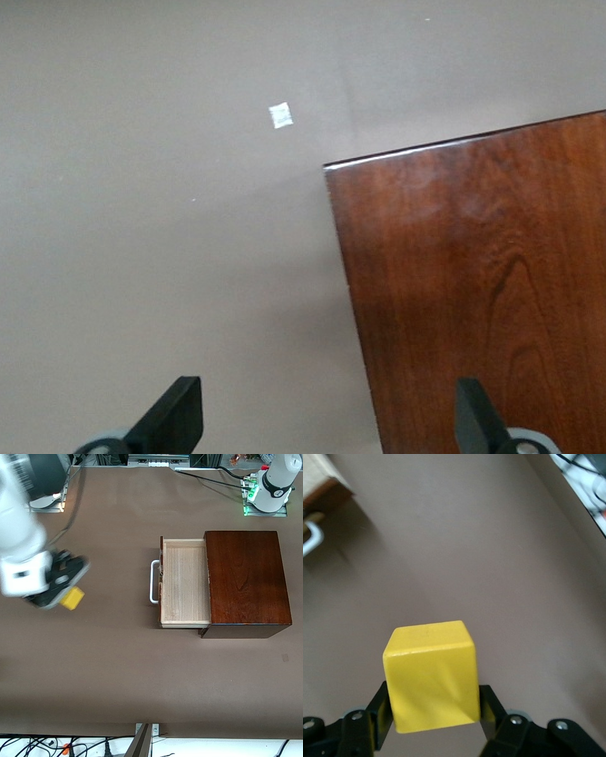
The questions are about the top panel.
* **hand lateral shift for the box at (487, 298):** Right by 13.0 cm
* **the box at (487, 298) forward separation from the gripper tips along the gripper's axis:** 23.0 cm
